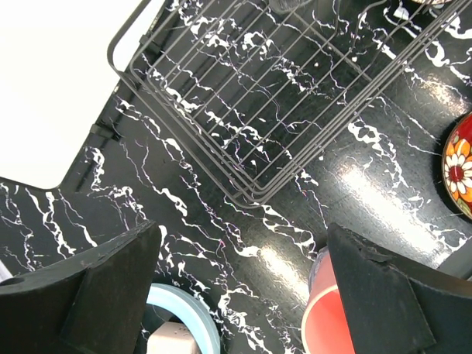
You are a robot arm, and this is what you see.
Query: If only the right half of the picture were kept, would the pink cup be cropped out?
A: no
B: yes
Result: A
Query: If a rail moved the gripper sideways until it reached the pink cup, would it carry the gripper right or left in the camera image?
A: left
B: right
Result: B
